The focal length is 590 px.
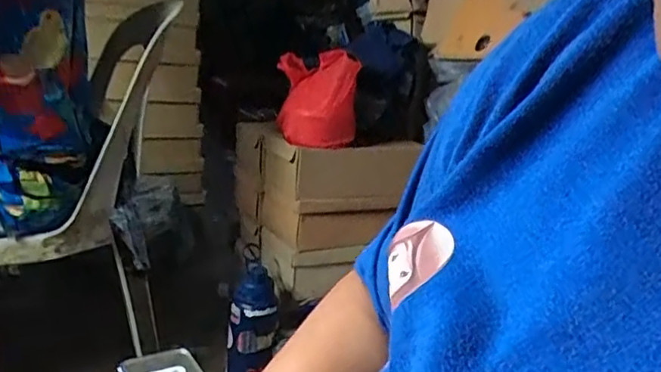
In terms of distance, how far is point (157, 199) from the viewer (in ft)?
5.59

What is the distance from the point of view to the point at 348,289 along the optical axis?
36.7cm

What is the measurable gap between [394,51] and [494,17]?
239 millimetres

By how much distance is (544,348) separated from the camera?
6.70 inches

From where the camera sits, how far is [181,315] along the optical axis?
59.11 inches

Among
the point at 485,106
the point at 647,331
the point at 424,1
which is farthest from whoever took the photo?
the point at 424,1

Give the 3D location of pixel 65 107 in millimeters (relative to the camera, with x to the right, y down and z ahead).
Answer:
(-435, -128, 962)

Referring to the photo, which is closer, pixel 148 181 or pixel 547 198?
pixel 547 198

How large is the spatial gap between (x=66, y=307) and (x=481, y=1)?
4.402ft

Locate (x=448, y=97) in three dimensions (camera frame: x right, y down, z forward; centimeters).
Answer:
(26.0, -19.5, 129.9)

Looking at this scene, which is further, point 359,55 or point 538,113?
point 359,55

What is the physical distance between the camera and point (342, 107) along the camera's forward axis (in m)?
1.12

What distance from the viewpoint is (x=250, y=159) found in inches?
54.21

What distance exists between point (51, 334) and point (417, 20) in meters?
1.31

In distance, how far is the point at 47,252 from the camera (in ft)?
2.97

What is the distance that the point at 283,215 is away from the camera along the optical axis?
1212mm

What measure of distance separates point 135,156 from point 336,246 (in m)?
0.44

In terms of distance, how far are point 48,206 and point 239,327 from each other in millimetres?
399

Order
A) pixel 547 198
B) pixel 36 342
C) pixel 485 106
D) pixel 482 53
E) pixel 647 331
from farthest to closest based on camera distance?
pixel 36 342 → pixel 482 53 → pixel 485 106 → pixel 547 198 → pixel 647 331

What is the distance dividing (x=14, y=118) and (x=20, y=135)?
26 millimetres

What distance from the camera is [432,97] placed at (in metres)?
1.29

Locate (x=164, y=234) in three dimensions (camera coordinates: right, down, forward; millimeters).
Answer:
(-492, 144, 1737)
